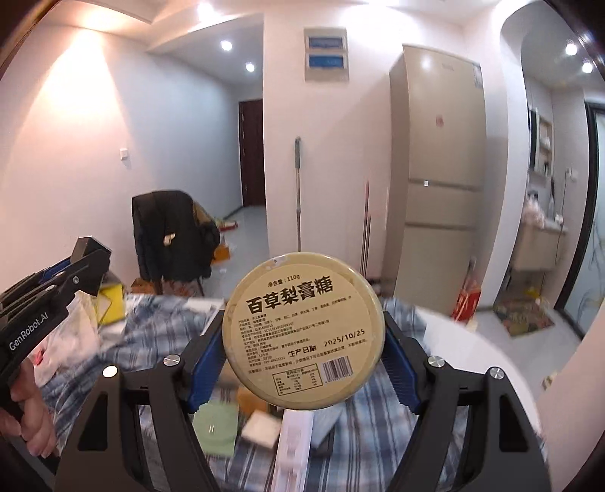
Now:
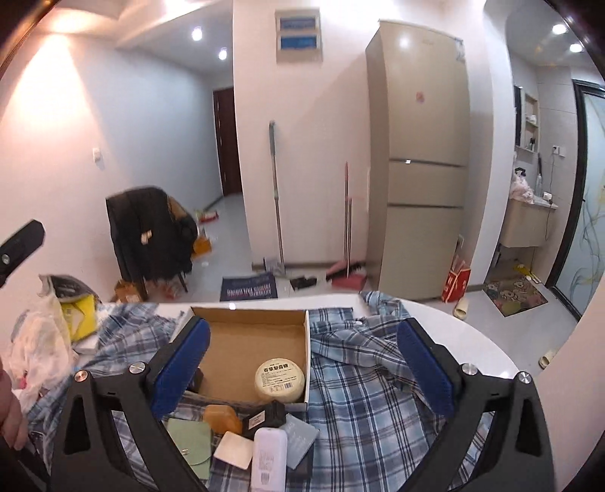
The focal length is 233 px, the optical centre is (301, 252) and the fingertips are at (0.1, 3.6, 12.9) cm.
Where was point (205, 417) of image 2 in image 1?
[234, 398]
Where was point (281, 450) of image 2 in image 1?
[307, 428]
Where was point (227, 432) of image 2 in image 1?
[256, 411]
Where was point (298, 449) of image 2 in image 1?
[322, 428]
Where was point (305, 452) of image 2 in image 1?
[328, 431]
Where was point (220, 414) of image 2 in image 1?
[249, 394]
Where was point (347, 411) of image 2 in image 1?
[364, 397]
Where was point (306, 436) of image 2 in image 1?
[329, 417]
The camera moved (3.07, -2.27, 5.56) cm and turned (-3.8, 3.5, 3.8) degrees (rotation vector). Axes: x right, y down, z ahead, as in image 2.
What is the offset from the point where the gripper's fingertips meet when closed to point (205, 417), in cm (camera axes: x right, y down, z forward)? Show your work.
Match in image 1: (234, 398)
Lens distortion: too large to triangulate
Depth ≈ 22.6 cm
Right of the camera ≈ -12.3 cm
Down from the camera ≈ 21.2 cm
From the fingertips = (right, down, depth) - fingertips = (-12.3, 21.2, 22.6) - (0.1, 3.6, 12.9) = (-12.4, 17.6, 9.7) cm
Would the fingertips close on that exact spot? no
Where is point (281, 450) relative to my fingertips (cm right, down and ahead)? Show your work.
Match in image 1: (307, 428)
Lens distortion: too large to triangulate
Depth ≈ 19.6 cm
Right of the camera ≈ -2.3 cm
Down from the camera ≈ 22.9 cm
From the fingertips = (right, down, depth) - fingertips = (-2.3, 22.9, 19.6) - (0.1, 3.6, 12.9) = (-2.4, 19.3, 6.7) cm
Would the fingertips close on that exact spot? no
